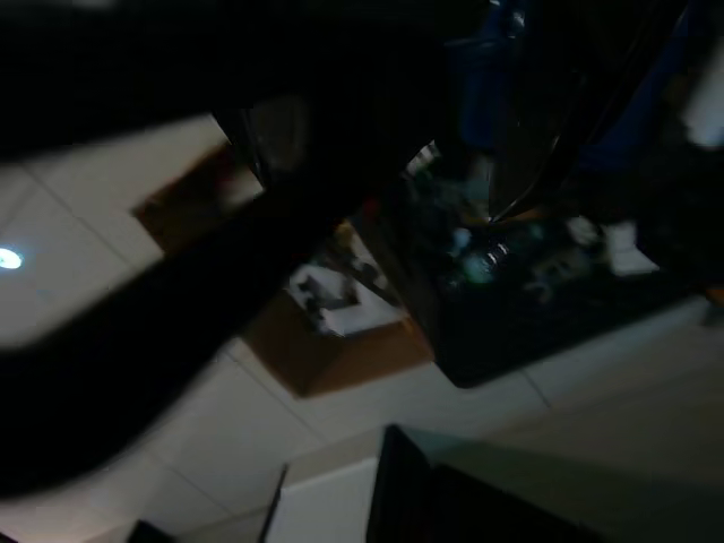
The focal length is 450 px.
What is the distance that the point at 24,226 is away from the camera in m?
0.88

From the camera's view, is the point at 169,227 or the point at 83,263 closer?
the point at 169,227

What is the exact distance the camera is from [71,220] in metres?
0.86

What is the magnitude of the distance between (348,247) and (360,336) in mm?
190

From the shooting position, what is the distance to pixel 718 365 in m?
0.86

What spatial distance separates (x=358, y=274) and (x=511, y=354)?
0.38 m

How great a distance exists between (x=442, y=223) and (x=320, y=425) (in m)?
0.61

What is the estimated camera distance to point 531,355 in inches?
35.16

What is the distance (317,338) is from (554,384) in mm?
507

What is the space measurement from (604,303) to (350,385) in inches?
19.33

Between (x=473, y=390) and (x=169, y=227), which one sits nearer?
(x=169, y=227)

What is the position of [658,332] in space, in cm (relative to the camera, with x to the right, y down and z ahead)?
(56.6, 10.3, 84.5)

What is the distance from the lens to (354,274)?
0.76 m

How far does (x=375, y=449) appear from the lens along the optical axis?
1011 mm

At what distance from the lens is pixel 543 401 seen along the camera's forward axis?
958mm

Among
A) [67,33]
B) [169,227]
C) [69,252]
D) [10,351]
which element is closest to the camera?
[10,351]

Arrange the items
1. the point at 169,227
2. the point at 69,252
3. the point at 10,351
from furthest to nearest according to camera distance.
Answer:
the point at 69,252 → the point at 169,227 → the point at 10,351

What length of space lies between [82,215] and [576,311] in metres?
0.96

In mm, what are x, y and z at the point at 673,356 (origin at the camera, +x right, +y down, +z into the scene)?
(609, 155, 866)

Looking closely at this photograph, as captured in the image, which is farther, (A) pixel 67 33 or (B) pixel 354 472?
(B) pixel 354 472

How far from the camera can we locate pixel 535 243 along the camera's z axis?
2.511ft

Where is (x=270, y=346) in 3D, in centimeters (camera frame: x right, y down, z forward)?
(-15.8, 11.7, 76.3)

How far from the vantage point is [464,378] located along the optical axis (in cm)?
94.0
